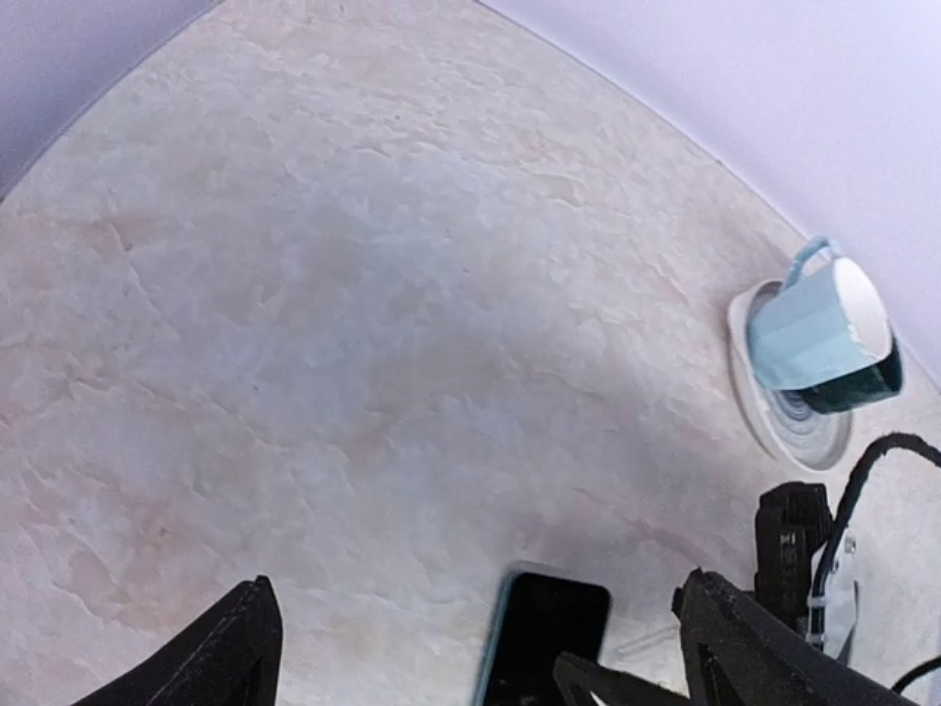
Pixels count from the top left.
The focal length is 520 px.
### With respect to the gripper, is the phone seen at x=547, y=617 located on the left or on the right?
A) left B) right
B

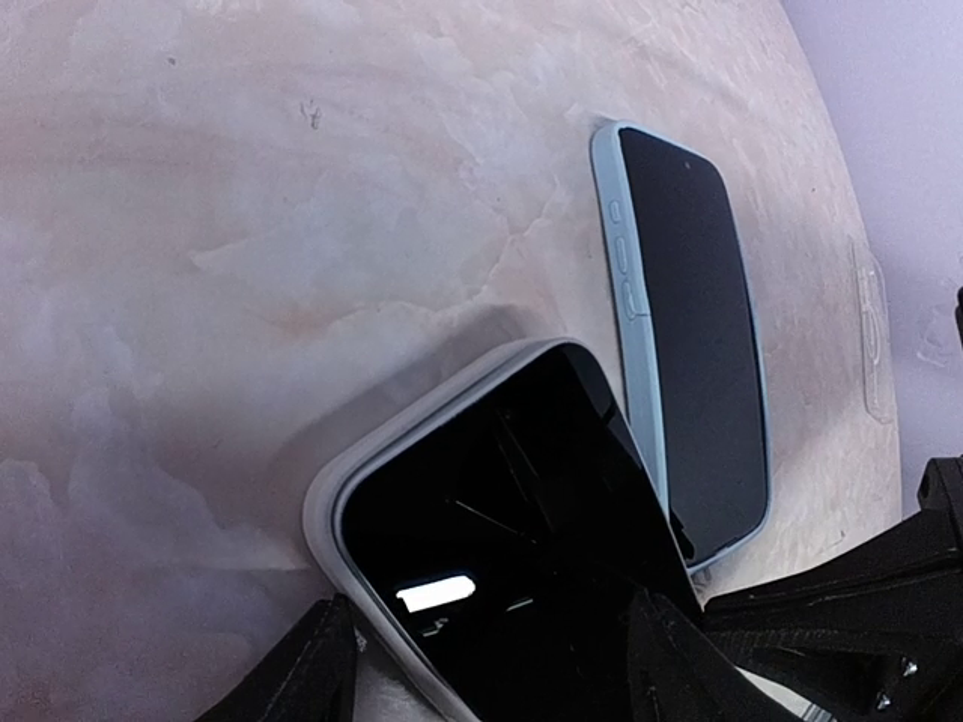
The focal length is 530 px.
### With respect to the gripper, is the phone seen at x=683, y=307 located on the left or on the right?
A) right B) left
A

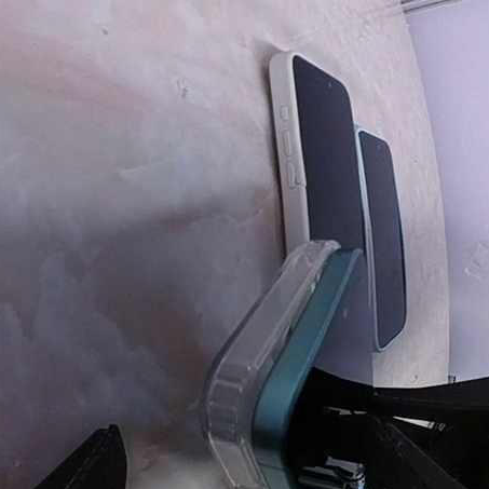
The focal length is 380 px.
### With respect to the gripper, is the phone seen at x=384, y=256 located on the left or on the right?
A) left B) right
B

